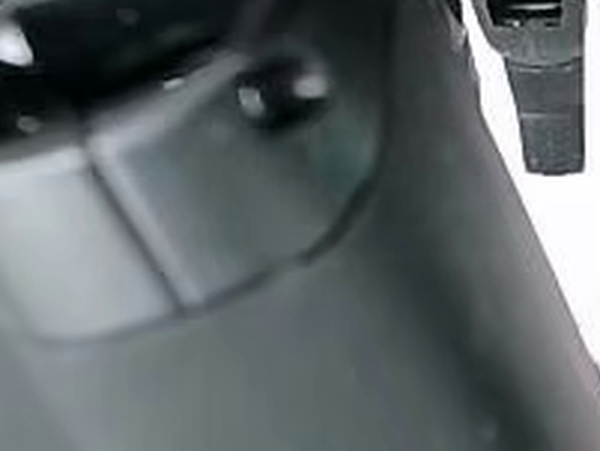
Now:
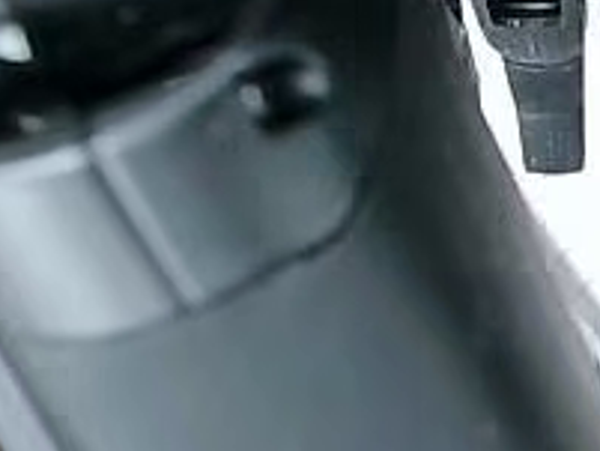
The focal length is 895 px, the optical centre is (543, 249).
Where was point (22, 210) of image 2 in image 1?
on the gripper
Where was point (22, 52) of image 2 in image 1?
on the gripper
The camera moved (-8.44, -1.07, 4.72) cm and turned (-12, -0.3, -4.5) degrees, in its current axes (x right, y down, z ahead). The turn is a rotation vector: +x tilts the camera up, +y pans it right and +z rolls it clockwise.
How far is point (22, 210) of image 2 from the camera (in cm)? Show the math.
Same point in image 1: it moves with the camera, so can't triangulate
Depth ≈ 5.1 cm
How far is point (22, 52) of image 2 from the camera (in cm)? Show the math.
Same point in image 1: it moves with the camera, so can't triangulate
Depth ≈ 5.4 cm
